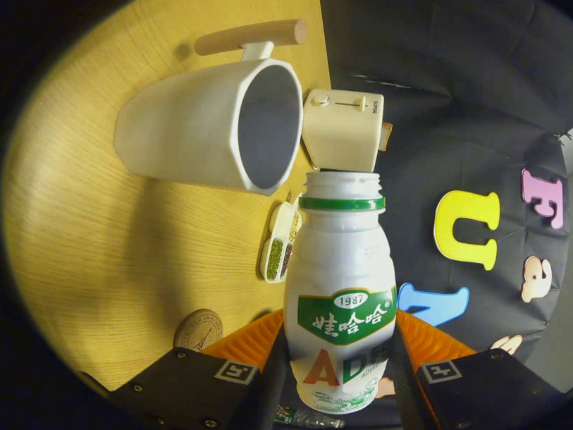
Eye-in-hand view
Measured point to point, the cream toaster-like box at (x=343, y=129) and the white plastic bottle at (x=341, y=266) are 37.6 cm apart.
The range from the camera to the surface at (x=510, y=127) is 54.6 cm.
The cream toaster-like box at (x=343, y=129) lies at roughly 39.1 cm from the camera.
